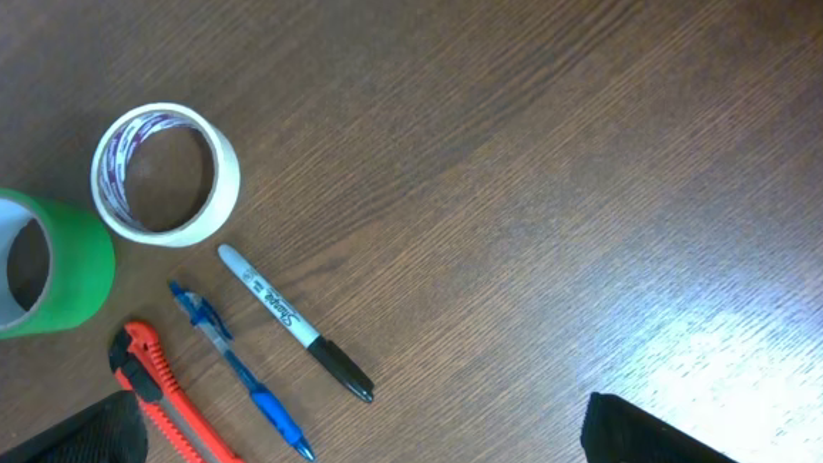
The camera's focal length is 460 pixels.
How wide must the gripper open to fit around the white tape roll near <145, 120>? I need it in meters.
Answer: 0.094 meters
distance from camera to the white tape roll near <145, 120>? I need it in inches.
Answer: 11.9 inches
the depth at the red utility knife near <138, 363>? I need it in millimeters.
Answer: 296 millimeters
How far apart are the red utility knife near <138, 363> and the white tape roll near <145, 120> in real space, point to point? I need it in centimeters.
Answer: 15.8 centimeters
